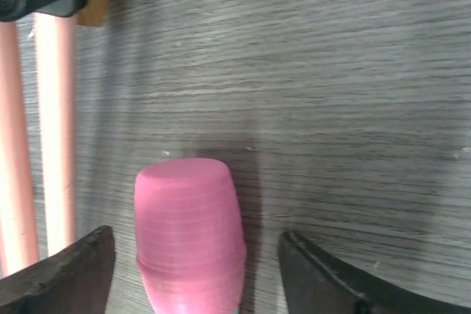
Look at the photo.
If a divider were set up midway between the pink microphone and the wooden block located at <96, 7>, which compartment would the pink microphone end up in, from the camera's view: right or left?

right

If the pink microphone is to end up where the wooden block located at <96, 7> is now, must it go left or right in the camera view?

left

